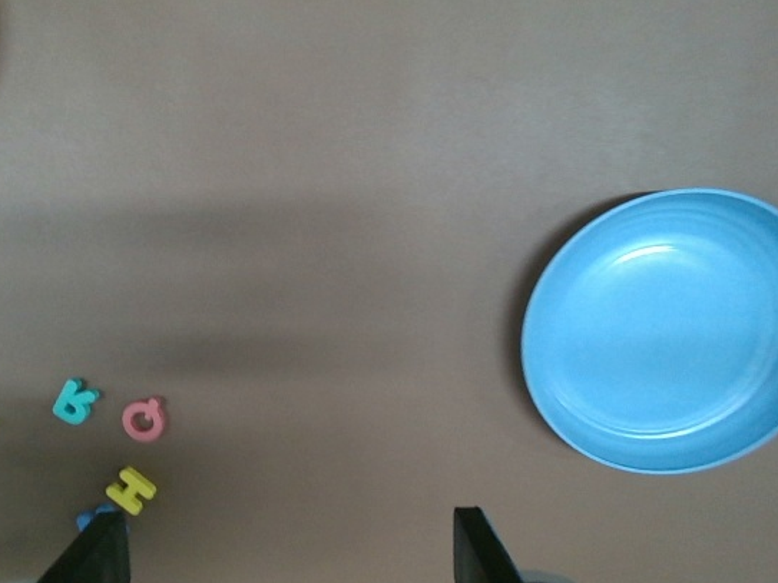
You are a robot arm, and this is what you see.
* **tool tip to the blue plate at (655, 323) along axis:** 22.4 cm
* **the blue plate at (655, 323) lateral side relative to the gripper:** Right
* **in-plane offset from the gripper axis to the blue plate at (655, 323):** 24.2 cm to the right, 2.8 cm up
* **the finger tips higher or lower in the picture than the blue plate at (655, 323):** Lower
